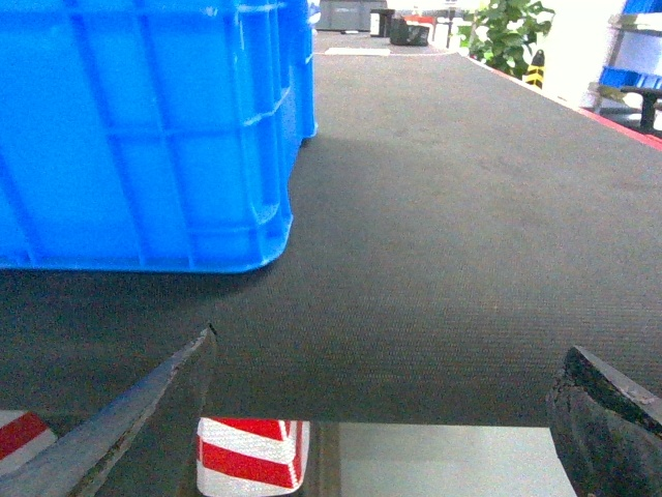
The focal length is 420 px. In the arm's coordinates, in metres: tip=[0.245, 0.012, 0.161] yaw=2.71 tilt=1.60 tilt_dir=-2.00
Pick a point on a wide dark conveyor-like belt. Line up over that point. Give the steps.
Wide dark conveyor-like belt: pixel (455, 228)
Where the gripper would land: below the image
Gap right in the image ≈ 0.075 m
Gap up in the image ≈ 0.204 m
Image right, in the arm's axes = (cos(yaw), sin(yaw)) = (cos(2.71), sin(2.71)) = (-0.908, 0.418)
Image up, in the arm's axes = (-sin(yaw), cos(yaw)) = (-0.418, -0.908)
Move = gap right * image right + gap up * image up = 0.075 * (-0.908, 0.418) + 0.204 * (-0.418, -0.908) = (-0.153, -0.154) m
Target = tip + move = (0.245, 0.012) + (-0.153, -0.154) = (0.092, -0.142) m
Distance to move = sqrt((-0.153)^2 + (-0.154)^2) = 0.217 m
Lined up before the move (within 0.02 m)? 0.217 >= 0.02, so no
